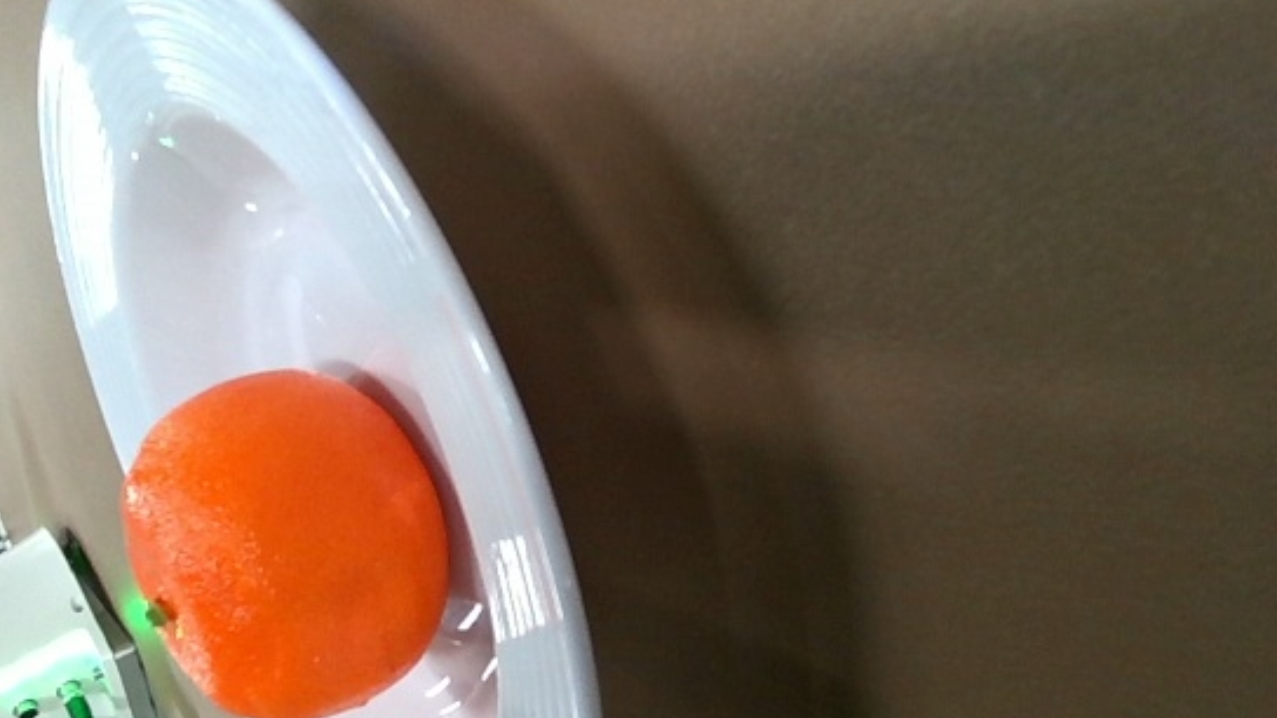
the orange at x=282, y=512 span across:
6 centimeters
